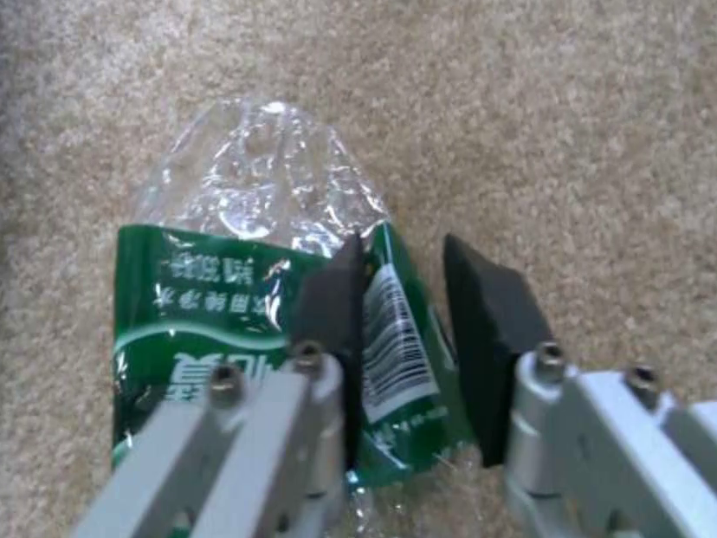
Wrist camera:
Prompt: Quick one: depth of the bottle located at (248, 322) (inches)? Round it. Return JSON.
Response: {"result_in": 5}

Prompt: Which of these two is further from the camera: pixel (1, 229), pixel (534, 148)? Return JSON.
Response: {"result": "pixel (1, 229)"}

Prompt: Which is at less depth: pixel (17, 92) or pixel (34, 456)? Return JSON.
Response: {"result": "pixel (34, 456)"}

